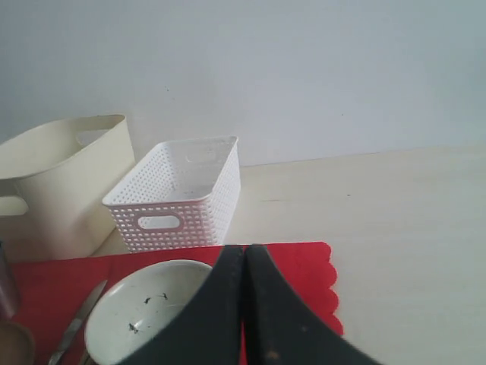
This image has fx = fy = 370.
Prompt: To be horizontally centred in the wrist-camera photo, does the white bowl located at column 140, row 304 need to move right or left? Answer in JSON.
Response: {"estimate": "right"}

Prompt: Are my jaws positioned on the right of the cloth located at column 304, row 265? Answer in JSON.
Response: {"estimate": false}

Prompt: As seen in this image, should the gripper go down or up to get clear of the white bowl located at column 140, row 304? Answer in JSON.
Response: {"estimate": "up"}

